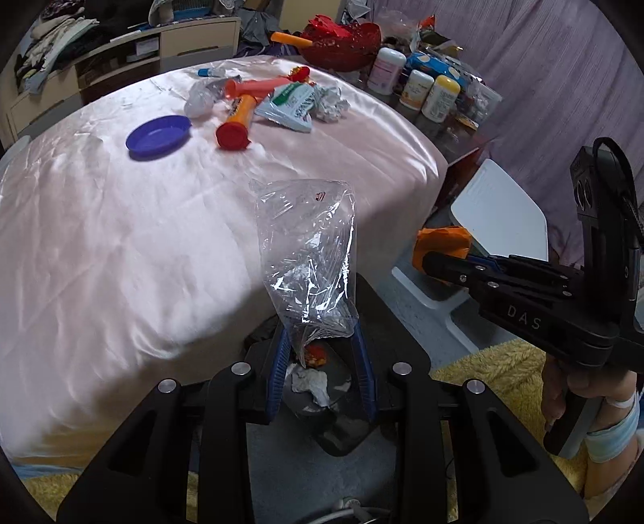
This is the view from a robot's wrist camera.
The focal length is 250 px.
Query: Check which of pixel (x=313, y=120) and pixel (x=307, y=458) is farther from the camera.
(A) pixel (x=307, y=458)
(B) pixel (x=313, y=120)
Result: A
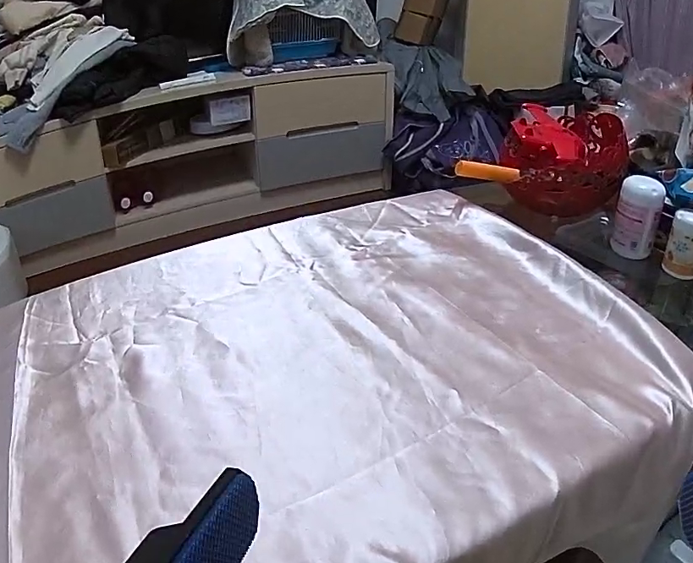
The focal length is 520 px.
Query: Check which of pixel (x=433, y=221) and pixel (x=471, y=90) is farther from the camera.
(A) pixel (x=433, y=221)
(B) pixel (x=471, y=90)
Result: B
